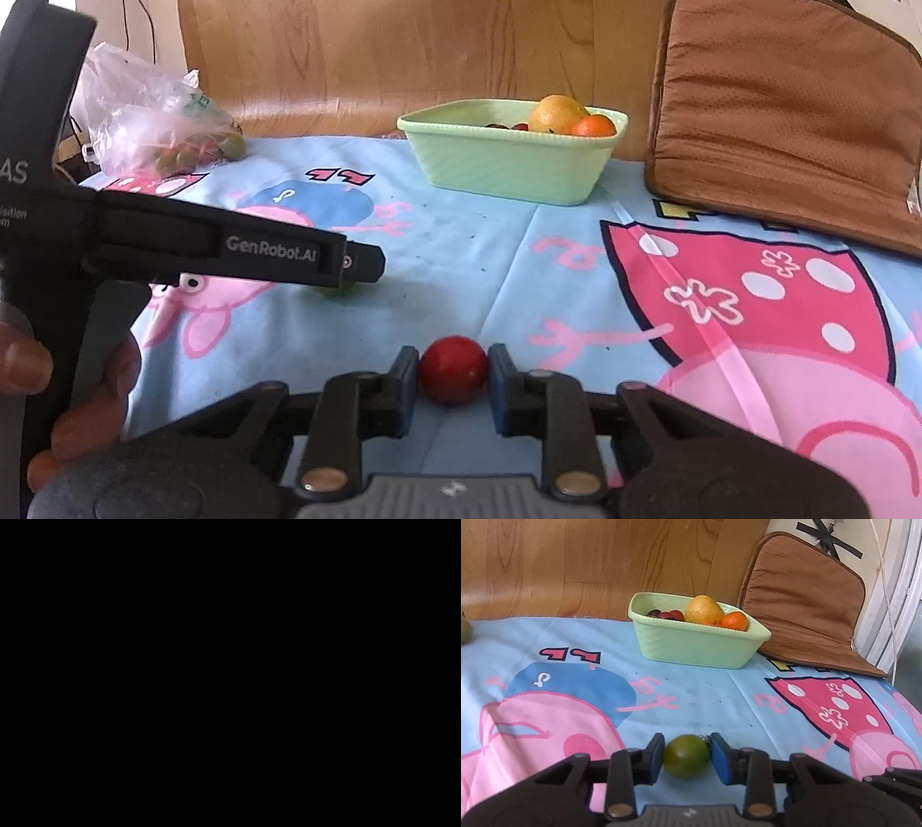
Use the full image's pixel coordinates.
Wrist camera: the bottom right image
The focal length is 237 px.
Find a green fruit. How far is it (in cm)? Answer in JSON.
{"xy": [686, 759], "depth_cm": 13.1}
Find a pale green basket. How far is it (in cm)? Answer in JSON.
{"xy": [694, 642], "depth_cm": 25.0}
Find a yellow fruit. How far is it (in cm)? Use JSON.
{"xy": [703, 608], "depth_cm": 32.9}
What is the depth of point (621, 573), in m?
0.371
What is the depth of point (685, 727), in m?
0.187
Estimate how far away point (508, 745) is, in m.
0.123
